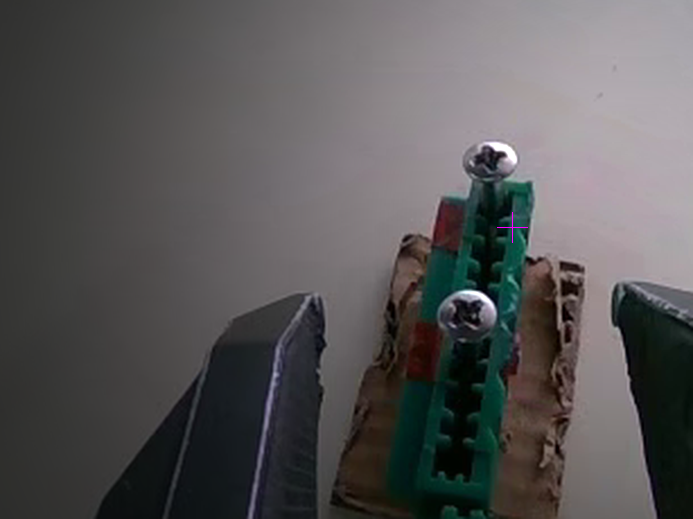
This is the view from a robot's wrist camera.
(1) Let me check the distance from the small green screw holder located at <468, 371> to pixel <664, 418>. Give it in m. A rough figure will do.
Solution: 0.02 m
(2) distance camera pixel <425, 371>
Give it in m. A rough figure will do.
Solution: 0.10 m
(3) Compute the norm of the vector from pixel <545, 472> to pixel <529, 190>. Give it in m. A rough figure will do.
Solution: 0.04 m
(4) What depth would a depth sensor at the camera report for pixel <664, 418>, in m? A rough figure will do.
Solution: 0.09 m
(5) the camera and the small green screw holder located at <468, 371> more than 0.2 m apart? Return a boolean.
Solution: False
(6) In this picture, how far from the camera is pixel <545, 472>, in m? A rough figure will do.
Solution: 0.10 m
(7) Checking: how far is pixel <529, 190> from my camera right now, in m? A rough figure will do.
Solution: 0.11 m
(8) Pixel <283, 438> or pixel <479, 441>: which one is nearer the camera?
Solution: Pixel <283, 438>
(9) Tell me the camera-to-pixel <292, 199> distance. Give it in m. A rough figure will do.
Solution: 0.13 m
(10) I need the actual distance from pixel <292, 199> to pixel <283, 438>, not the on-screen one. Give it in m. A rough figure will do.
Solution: 0.06 m
